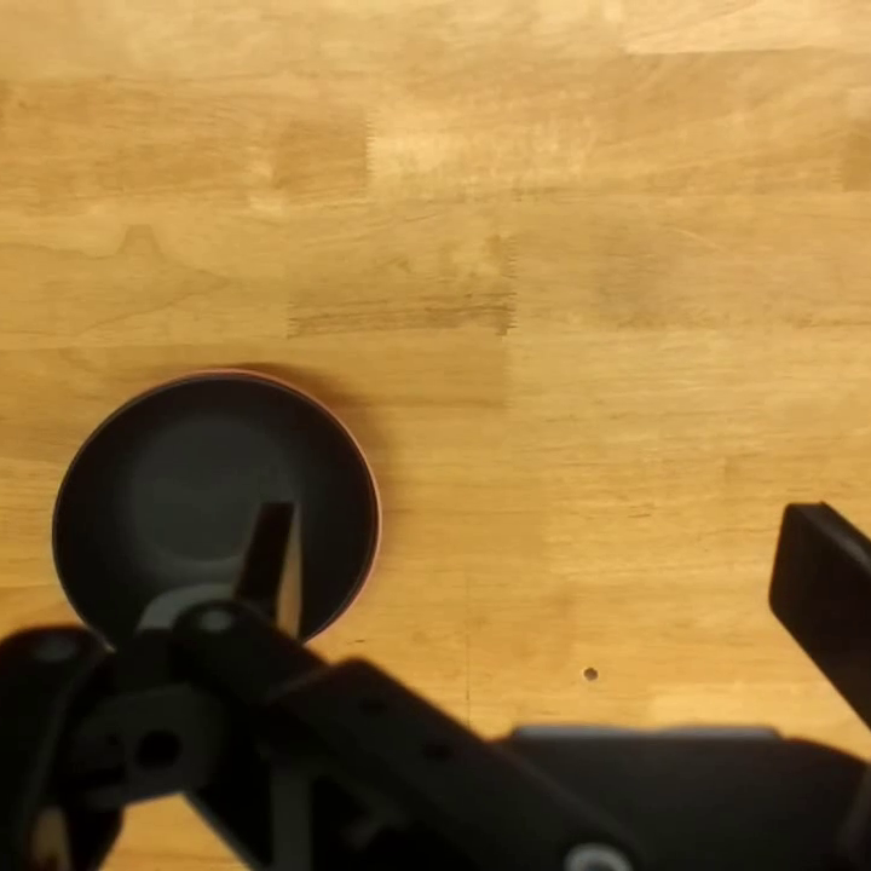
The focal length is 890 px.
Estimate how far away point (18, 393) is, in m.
0.55
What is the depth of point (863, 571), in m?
0.13
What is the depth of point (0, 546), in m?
0.57
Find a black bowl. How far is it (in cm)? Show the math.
Location: (224, 443)
Opposite edges: (54, 512), (377, 500)
Apparent size = √((377 − 54)² + (512 − 500)²) = 323 px
Real size ≈ 18.8 cm
Depth = focal length × real size ÷ apparent size = 890 × 18.8 ÷ 323 = 51.8 cm
